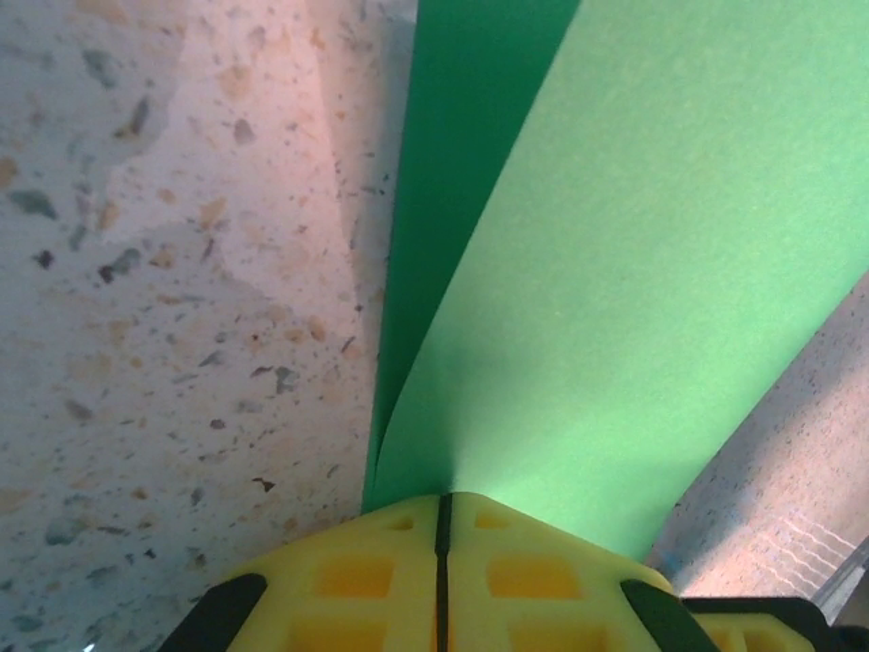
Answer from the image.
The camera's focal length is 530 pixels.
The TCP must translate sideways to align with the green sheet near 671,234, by 4.5 cm right.
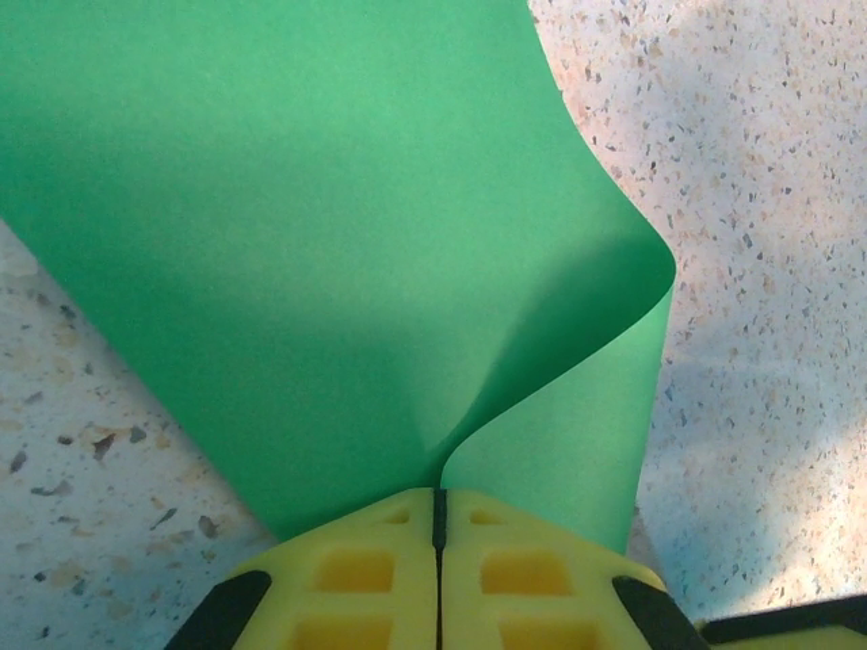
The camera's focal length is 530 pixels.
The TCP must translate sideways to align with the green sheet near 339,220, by 1.7 cm left.
